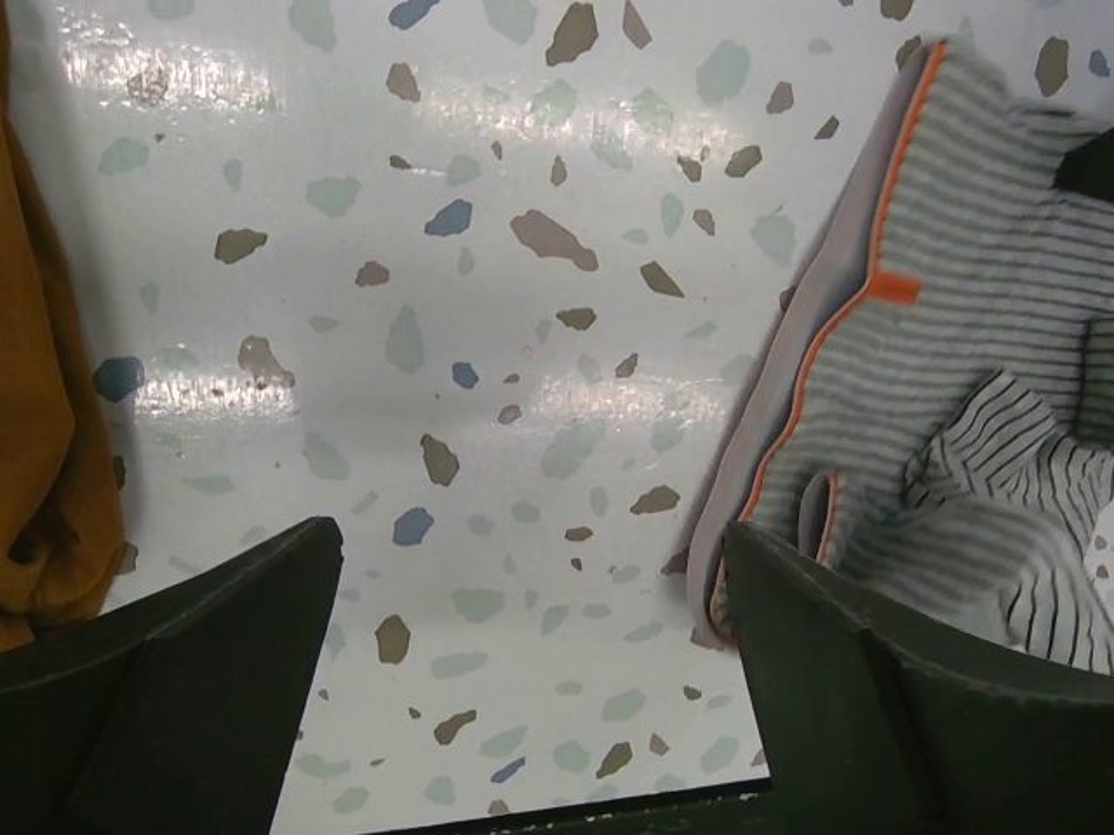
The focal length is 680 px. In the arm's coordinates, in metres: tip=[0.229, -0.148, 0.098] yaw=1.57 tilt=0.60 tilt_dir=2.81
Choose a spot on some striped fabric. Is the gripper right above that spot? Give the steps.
Striped fabric: at (946, 418)
Where the gripper would land: (484, 425)
Offset right in the picture ≈ 0.186 m
Offset up in the picture ≈ -0.006 m
Picture right, in the arm's axes = (cos(yaw), sin(yaw)) = (cos(1.57), sin(1.57)) = (0.001, 1.000)
Picture up, in the arm's axes = (-sin(yaw), cos(yaw)) = (-1.000, 0.001)
Move = offset right · picture right + offset up · picture up = 0.186 · (0.001, 1.000) + (-0.006) · (-1.000, 0.001) = (0.006, 0.186) m
New position = tip + move = (0.229, -0.148) + (0.006, 0.186) = (0.235, 0.038) m
Distance to move = √(0.006² + 0.186²) = 0.186 m
Lined up (within 0.02 m)? 0.186 ≥ 0.02, so no
